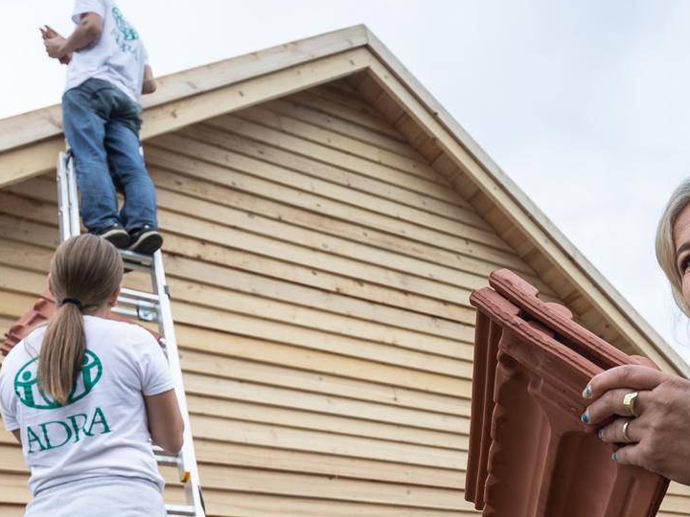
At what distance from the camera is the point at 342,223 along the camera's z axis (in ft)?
25.5

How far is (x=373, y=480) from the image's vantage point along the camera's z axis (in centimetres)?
657

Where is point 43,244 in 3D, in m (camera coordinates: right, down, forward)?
(-1.79, -0.07, 6.16)

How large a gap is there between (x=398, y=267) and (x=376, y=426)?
60.4 inches

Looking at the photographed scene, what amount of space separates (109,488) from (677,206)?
1887 mm

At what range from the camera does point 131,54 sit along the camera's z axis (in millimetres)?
6019

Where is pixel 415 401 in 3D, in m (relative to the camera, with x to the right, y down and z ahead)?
(0.53, 1.07, 7.18)

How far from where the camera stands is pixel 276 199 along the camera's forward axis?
7502 mm

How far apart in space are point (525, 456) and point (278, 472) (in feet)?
14.8

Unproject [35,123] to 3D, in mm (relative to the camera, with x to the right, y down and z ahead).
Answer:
(-1702, -736, 5798)

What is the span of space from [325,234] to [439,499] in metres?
2.22

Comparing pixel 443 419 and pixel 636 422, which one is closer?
pixel 636 422

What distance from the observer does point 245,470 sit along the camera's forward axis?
6017 mm

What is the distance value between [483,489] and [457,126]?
6734 millimetres

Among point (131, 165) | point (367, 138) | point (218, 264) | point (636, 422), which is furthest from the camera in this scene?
point (367, 138)

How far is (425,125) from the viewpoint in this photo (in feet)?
27.5

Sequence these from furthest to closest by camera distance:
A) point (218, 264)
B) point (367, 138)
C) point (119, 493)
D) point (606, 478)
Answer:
point (367, 138)
point (218, 264)
point (119, 493)
point (606, 478)

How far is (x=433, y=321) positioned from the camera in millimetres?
7752

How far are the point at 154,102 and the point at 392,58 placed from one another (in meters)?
2.62

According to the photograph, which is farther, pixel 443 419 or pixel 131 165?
pixel 443 419

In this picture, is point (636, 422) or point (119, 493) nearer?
point (636, 422)

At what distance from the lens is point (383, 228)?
803 centimetres

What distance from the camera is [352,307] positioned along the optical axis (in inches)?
288
